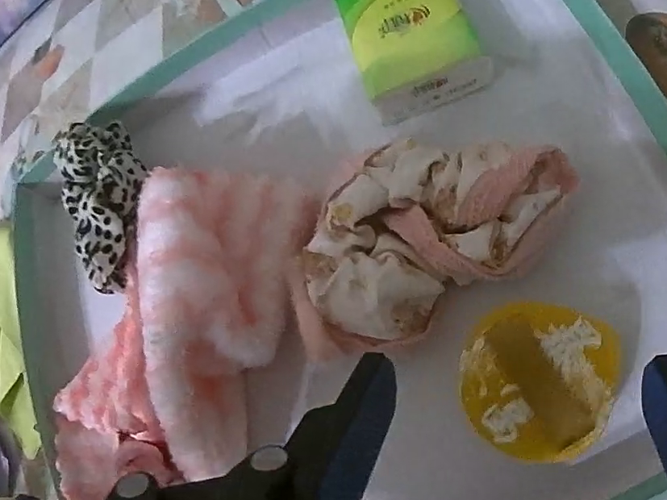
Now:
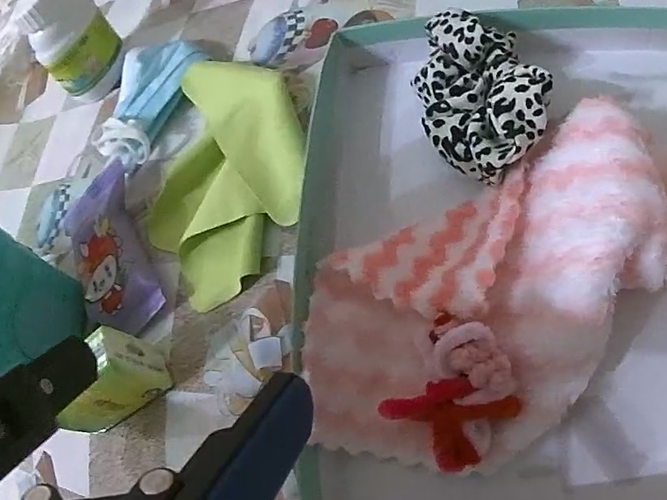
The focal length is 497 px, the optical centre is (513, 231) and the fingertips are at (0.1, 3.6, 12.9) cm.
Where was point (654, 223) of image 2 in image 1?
[197, 311]
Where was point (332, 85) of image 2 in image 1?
[29, 232]
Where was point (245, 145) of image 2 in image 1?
[5, 307]
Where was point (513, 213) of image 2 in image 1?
[134, 322]
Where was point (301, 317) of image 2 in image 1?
[52, 458]
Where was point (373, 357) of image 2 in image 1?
[113, 475]
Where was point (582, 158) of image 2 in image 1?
[142, 256]
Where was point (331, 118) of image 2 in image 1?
[34, 263]
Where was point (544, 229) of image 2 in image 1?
[146, 336]
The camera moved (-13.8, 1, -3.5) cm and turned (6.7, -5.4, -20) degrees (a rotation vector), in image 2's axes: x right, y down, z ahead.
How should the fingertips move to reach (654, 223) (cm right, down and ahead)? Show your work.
In image 1: (197, 311)
Lens distortion: too large to triangulate
Depth by eye: about 17.0 cm
Right of the camera: about 5.0 cm
Down from the camera: about -0.3 cm
Offset = (right, down, depth) - fingertips = (5.0, -0.3, 17.0) - (0.1, 3.6, 12.9) = (4.9, -3.9, 4.1) cm
If I closed now, would that point be between the fingertips? no
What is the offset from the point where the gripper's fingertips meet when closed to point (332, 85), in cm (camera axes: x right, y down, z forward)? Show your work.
In image 1: (29, 232)
Lens distortion: too large to triangulate
Depth by eye: about 23.1 cm
Right of the camera: about -9.1 cm
Down from the camera: about -7.3 cm
Offset = (right, down, depth) - fingertips = (-9.1, -7.3, 23.1) - (0.1, 3.6, 12.9) = (-9.2, -10.9, 10.2) cm
If I closed now, would that point be between the fingertips? no
